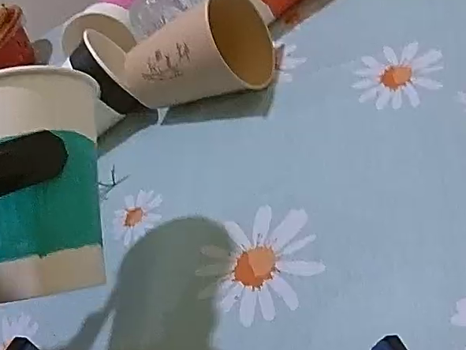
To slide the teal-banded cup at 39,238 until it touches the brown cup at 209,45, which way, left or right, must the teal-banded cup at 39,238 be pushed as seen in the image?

right

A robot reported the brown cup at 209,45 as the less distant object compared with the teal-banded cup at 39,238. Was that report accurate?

no

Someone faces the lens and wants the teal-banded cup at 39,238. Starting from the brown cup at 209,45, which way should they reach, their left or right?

right

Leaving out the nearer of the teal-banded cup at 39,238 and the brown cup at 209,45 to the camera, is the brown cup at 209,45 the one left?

yes

